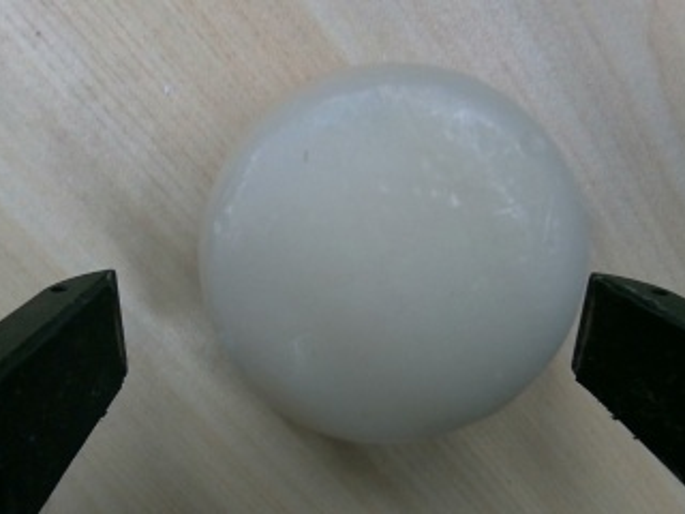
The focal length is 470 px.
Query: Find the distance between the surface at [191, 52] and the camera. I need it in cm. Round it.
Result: 10
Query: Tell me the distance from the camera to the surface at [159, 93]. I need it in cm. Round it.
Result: 10
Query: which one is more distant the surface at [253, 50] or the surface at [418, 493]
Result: surface at [418, 493]
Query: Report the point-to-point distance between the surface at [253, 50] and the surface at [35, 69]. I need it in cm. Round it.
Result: 5
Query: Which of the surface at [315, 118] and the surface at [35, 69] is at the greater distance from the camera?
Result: surface at [35, 69]
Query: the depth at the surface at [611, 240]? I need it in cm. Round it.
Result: 12
